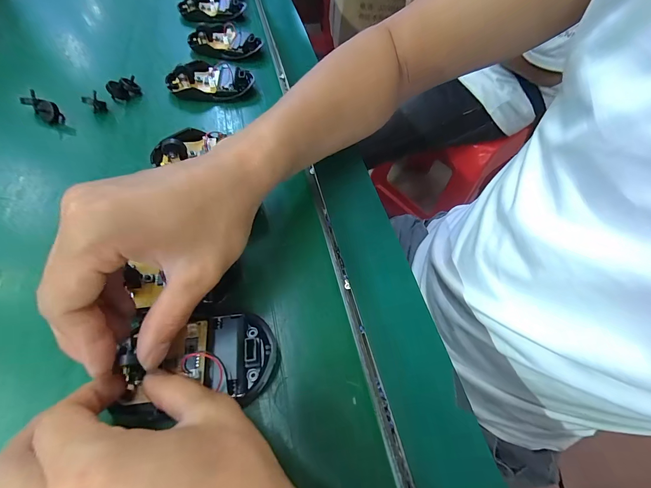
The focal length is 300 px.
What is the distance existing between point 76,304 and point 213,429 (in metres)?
0.080

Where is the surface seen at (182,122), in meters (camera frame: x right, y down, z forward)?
(-0.164, -0.140, 0.343)

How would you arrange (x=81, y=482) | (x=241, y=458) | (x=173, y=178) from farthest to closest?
(x=173, y=178)
(x=241, y=458)
(x=81, y=482)

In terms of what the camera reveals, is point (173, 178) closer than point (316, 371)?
Yes

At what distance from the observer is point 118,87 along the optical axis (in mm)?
320

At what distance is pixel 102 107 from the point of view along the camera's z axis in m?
0.311

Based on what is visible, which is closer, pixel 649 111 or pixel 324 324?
pixel 649 111

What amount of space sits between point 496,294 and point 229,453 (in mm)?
233

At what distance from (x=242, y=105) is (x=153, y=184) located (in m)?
0.237

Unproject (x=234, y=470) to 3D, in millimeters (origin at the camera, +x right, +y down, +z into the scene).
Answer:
(-35, 87, 115)

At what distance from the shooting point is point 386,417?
7.29 inches

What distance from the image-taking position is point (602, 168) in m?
0.167

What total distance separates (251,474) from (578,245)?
0.218m

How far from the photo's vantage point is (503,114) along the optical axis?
0.696m

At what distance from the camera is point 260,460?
12.4cm

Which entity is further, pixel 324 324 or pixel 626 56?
pixel 324 324

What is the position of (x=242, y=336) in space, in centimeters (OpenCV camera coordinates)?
(-5.3, 6.0, 19.3)

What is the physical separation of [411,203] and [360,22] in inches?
24.20

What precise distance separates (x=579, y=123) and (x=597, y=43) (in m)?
0.042

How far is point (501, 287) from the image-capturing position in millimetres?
252

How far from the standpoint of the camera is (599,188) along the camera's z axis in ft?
0.558

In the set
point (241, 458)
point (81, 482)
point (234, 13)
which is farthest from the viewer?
point (234, 13)

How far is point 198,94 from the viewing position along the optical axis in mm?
328
